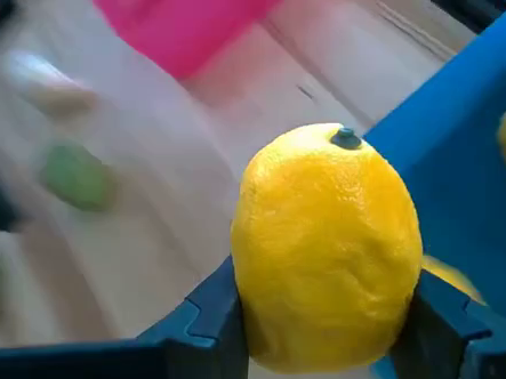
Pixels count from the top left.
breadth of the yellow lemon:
0.041 meters
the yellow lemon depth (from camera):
0.074 meters
